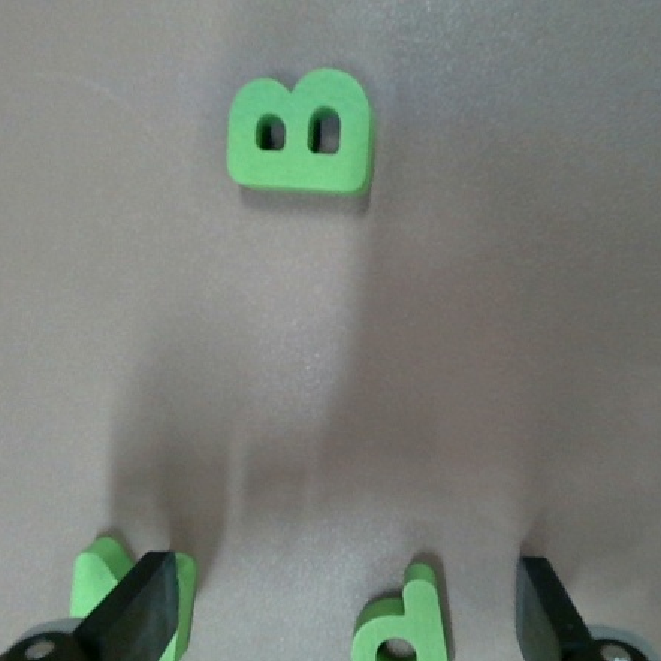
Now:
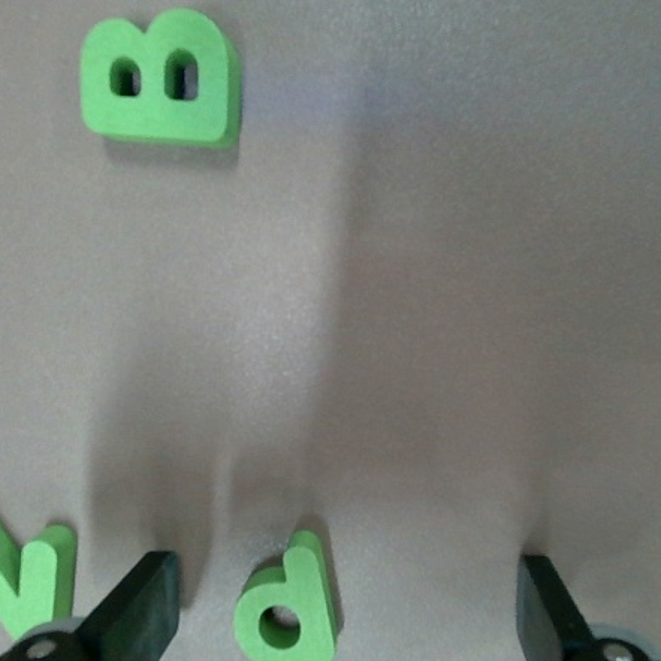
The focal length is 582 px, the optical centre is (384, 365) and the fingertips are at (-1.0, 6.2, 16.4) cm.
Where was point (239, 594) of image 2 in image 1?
[356, 626]
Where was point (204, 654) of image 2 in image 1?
out of view
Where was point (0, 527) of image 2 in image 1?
[125, 554]
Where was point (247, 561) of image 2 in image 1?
[360, 593]
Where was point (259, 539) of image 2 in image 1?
[373, 571]
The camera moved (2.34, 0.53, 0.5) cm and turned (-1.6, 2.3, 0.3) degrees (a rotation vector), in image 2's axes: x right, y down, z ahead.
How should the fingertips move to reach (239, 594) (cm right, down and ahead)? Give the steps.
Same point in image 1: (356, 626)
Lens distortion: small
Without the rotation = (356, 626) rotated by (1.6, -2.3, -0.3) degrees = (334, 608)
Disparity in x = 334 - 239 = 95 px
Pixels from centre = 334 - 384 = -50 px
Depth = (focal length * move right - pixels from centre * move ahead) / disparity = (582 * 2.34 - (-50) * 0.5) / 95 = (1361.88 - (-25)) / 95 = 1386.88 / 95 = 14.6 cm
Right of the camera = (x - centre x) * depth / focal length = (239 - 384) * 14.6 / 582 = -3.6 cm
Down from the camera = (y - centre y) * depth / focal length = (594 - 365) * 14.6 / 582 = 5.7 cm
From the fingertips = (right, down, depth) - fingertips = (-3.6, 5.7, 14.6) - (-1.0, 6.2, 16.4) = (-2.6, -0.5, -1.8) cm
Is that point where the fingertips would close? maybe
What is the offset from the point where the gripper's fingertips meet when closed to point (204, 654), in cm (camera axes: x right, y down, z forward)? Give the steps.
Same point in image 1: out of view, so can't triangulate
Estimated depth ~ 15.2 cm
Right of the camera = (x - centre x) * depth / focal length = (204 - 384) * 15.2 / 582 = -4.7 cm
Down from the camera = (y - centre y) * depth / focal length = (654 - 365) * 15.2 / 582 = 7.5 cm
From the fingertips = (right, down, depth) - fingertips = (-4.7, 7.5, 15.2) - (-1.0, 6.2, 16.4) = (-3.7, 1.3, -1.2) cm
Is that point where the fingertips would close? maybe
